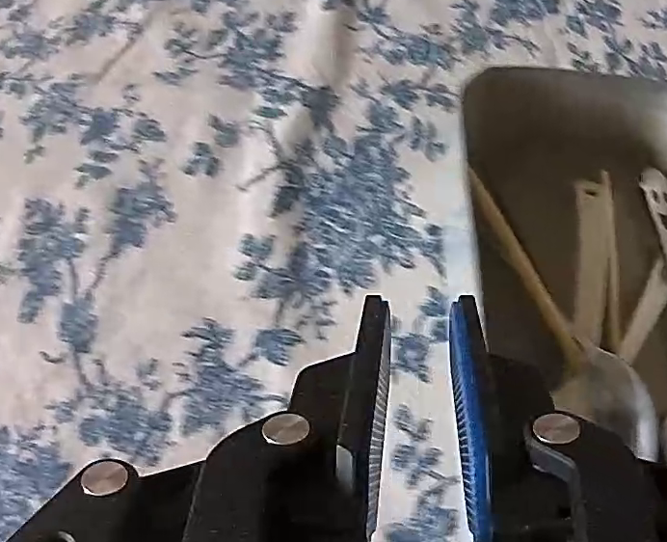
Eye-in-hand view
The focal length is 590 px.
* **camera depth of pixel (567, 117):** 24.3cm
* **pixel (506, 501) distance from viewpoint:** 7.4cm
* **estimated depth of pixel (142, 467):** 20.2cm
* **nearest to cam (pixel (413, 293)|pixel (328, 24)):** pixel (413, 293)
* **pixel (317, 97) distance to camera:** 28.6cm
* **straight-line distance pixel (428, 77) to pixel (506, 501):** 25.8cm
